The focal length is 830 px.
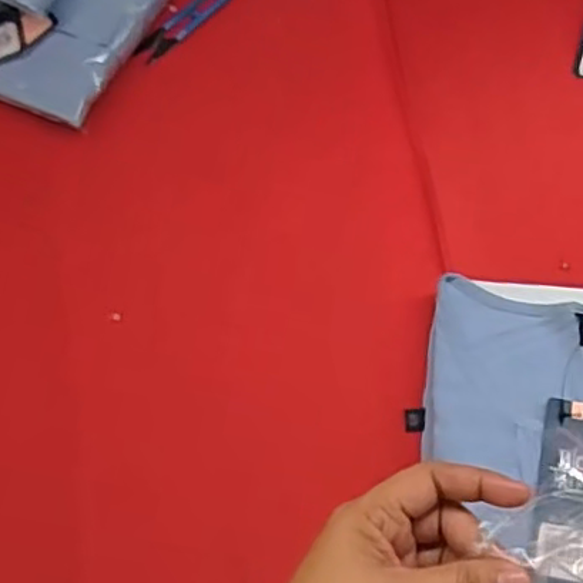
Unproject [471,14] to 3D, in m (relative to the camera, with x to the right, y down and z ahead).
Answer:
(0.160, -0.246, 0.718)

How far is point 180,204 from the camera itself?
0.689 m

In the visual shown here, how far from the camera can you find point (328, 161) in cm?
68.0

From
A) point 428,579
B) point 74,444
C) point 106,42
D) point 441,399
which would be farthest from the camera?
point 106,42

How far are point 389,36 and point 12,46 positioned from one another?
1.034 ft

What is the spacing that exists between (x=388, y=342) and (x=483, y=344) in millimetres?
77

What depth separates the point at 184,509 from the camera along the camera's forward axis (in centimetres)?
59.7

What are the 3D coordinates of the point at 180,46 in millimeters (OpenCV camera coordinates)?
(-95, -215, 746)

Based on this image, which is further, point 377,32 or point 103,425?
point 377,32

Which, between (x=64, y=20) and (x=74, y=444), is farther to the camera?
(x=64, y=20)

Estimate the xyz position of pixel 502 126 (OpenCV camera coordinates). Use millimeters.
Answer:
(178, -139, 678)

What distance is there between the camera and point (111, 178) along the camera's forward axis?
27.73 inches

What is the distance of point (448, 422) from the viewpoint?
55.6cm

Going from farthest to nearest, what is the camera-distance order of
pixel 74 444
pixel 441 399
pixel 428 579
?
pixel 74 444 → pixel 441 399 → pixel 428 579

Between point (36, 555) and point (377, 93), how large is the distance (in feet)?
1.431

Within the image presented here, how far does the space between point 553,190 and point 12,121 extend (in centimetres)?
44.7

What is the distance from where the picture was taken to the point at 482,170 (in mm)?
663

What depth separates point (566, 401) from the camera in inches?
21.52

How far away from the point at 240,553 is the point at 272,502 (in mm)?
40

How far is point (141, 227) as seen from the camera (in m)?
0.689

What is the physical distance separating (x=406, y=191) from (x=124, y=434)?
28.1cm

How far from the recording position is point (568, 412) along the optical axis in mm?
544

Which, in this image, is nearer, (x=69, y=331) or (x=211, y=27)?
(x=69, y=331)
